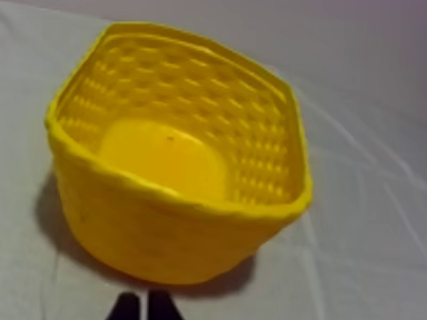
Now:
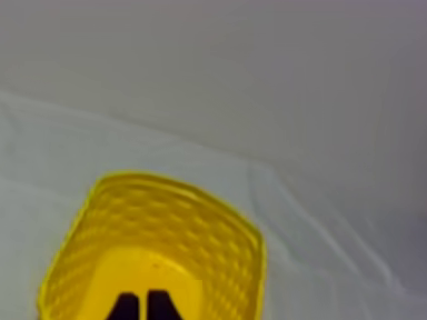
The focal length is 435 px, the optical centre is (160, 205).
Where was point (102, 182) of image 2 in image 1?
[110, 32]
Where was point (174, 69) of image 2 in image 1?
out of view
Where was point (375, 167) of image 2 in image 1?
[379, 71]
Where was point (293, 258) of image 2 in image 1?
[312, 145]
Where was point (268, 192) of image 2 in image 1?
hidden
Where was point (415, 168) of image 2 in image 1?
[418, 73]
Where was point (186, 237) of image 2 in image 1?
[202, 104]
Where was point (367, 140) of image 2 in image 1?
[369, 41]
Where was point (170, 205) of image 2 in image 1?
[184, 64]
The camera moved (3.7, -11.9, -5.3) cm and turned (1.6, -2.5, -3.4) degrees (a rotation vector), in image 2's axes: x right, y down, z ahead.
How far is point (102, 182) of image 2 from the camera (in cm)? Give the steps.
In image 1: (110, 32)
Lens distortion: too large to triangulate
Estimated depth ≈ 40.1 cm
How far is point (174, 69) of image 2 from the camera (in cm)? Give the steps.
In image 1: out of view, so can't triangulate
Estimated depth ≈ 58.2 cm
